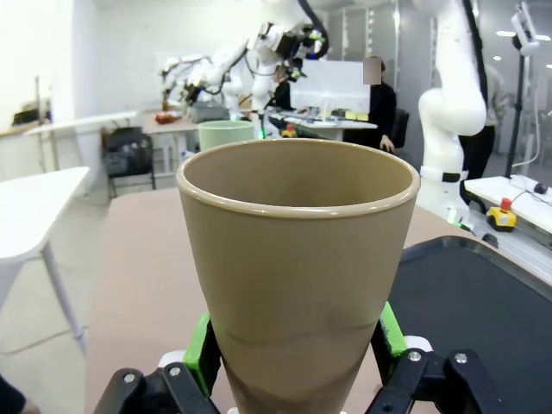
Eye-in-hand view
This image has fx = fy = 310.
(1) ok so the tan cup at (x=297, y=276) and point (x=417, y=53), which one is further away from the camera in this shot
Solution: point (x=417, y=53)
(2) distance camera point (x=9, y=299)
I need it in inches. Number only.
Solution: 54.2
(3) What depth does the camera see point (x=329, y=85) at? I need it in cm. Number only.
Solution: 208.2
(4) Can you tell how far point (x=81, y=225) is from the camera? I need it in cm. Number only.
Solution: 240.6
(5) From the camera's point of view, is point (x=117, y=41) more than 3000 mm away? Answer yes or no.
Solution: Yes
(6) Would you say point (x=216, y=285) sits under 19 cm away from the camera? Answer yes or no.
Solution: Yes
